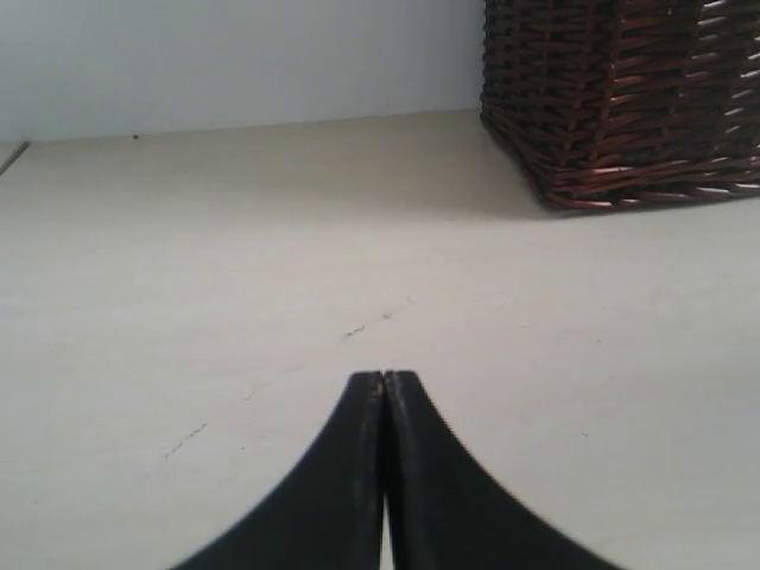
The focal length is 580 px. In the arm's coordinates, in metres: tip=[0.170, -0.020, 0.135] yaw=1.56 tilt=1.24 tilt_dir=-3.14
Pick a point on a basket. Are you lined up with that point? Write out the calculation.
Basket: pixel (629, 95)
Spot straight below the gripper: below the picture
Gap right in the picture ≈ 0.173 m
Gap up in the picture ≈ 0.323 m
Picture right, in the arm's axes = (cos(yaw), sin(yaw)) = (cos(1.56), sin(1.56)) = (0.011, 1.000)
Picture up, in the arm's axes = (-sin(yaw), cos(yaw)) = (-1.000, 0.011)
Move = gap right × picture right + gap up × picture up = 0.173 × (0.011, 1.000) + 0.323 × (-1.000, 0.011) = (-0.321, 0.177) m
Target = tip + move = (0.170, -0.020) + (-0.321, 0.177) = (-0.151, 0.157) m
Length of the move = √((-0.321)² + 0.177²) = 0.367 m
Lined up (within 0.02 m)? 0.367 ≥ 0.02, so no
